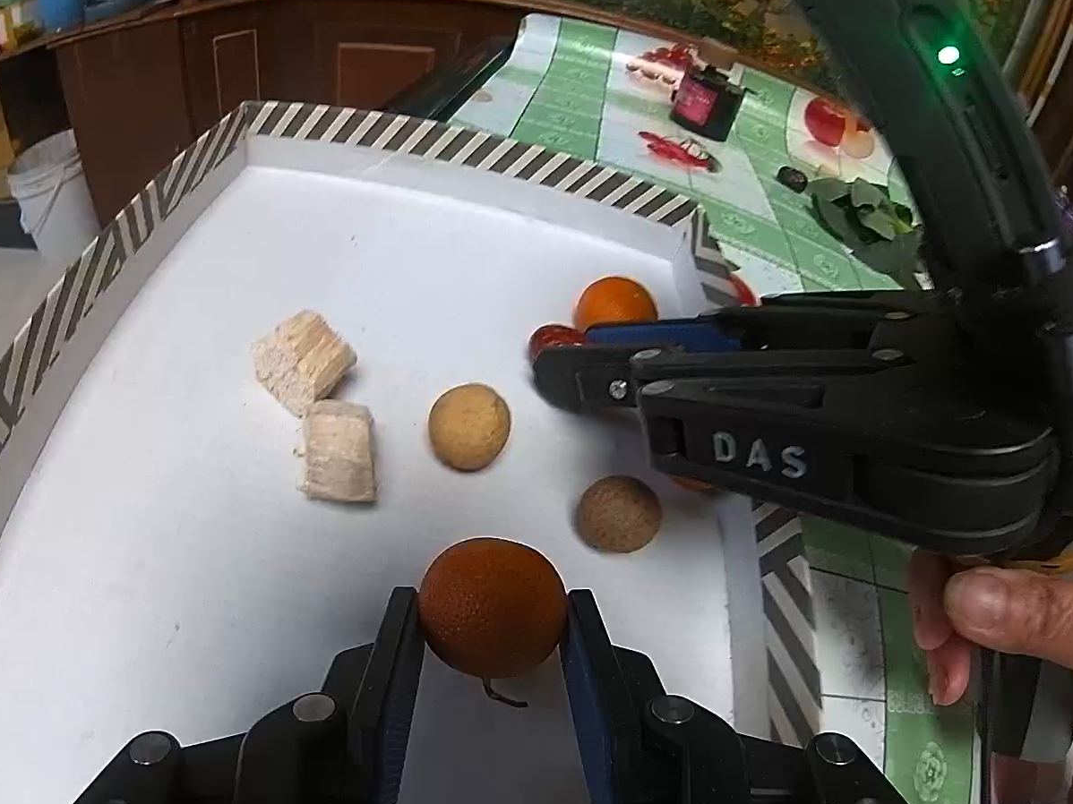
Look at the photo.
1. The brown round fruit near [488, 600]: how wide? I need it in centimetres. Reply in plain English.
Edge to edge, the brown round fruit near [488, 600] spans 3.0cm.
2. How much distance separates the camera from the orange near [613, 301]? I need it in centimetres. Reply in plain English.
The orange near [613, 301] lies at roughly 18.6cm from the camera.
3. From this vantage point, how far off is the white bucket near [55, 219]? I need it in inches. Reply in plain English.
Along the camera's viewing axis, the white bucket near [55, 219] is 44.0in out.
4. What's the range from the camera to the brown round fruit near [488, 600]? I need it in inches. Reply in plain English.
The distance from the camera to the brown round fruit near [488, 600] is 4.1in.
